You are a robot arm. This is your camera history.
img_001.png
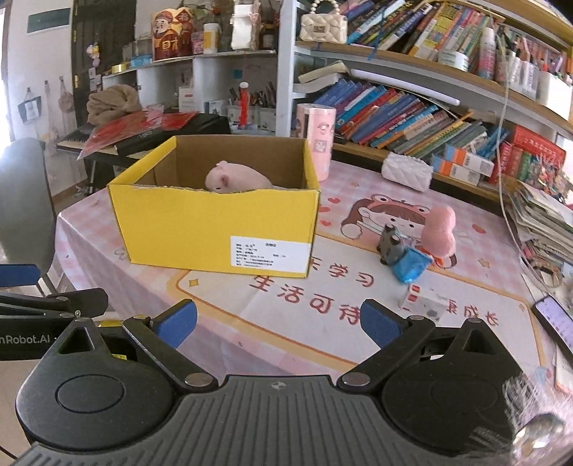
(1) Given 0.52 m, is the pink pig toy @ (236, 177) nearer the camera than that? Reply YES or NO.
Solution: YES
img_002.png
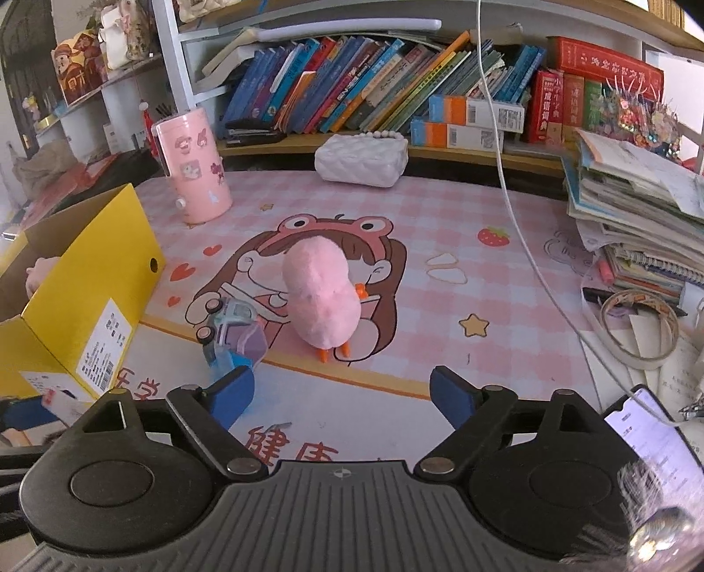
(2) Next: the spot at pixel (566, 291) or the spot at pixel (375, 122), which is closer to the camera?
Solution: spot at pixel (566, 291)
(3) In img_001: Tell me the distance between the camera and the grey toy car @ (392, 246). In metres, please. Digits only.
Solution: 0.329
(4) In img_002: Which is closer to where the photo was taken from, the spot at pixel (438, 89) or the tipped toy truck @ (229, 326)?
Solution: tipped toy truck @ (229, 326)
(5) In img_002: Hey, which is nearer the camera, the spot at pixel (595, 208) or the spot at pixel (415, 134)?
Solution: spot at pixel (595, 208)
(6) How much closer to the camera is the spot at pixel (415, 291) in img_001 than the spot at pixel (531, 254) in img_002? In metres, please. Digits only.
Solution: 0.041
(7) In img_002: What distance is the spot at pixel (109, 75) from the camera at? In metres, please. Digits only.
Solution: 0.583
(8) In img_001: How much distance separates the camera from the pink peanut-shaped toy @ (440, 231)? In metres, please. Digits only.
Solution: 0.328
